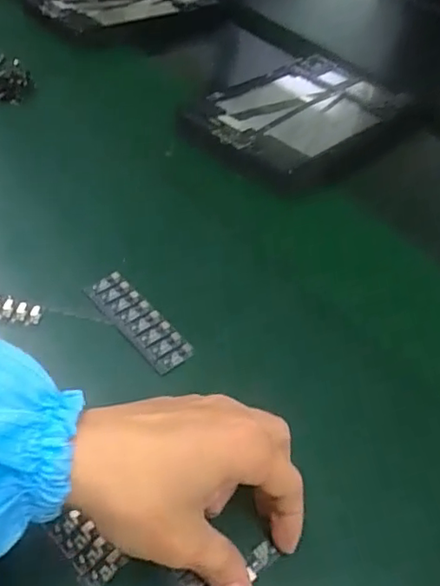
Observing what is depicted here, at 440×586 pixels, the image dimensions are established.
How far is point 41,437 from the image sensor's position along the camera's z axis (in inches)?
8.98

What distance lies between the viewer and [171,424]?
0.838 ft

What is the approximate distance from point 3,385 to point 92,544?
10.6 cm

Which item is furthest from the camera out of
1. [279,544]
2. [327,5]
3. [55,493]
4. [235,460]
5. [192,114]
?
[327,5]

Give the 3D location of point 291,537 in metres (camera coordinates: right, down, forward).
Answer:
(0.035, 0.120, 0.292)

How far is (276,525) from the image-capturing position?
29.3cm

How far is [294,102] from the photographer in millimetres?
599

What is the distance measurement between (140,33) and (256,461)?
2.127 ft

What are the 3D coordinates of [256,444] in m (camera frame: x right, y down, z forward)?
(0.016, 0.066, 0.260)

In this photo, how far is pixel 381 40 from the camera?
1280 mm

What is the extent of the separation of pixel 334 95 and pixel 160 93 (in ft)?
1.009

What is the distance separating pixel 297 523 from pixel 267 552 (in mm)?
24

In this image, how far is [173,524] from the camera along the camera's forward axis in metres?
0.240

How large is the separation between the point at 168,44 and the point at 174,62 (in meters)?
0.031

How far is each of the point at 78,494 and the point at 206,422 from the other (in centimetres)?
6.1

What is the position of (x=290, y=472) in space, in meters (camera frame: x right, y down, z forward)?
(0.032, 0.083, 0.273)

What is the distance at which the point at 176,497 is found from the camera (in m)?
0.242

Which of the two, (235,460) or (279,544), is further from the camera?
(279,544)

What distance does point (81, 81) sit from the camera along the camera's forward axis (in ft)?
2.626

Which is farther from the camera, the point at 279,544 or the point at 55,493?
the point at 279,544

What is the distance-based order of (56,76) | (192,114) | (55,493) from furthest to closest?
(56,76) → (192,114) → (55,493)

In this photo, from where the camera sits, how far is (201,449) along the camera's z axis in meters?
0.252

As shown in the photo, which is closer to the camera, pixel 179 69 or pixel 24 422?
pixel 24 422
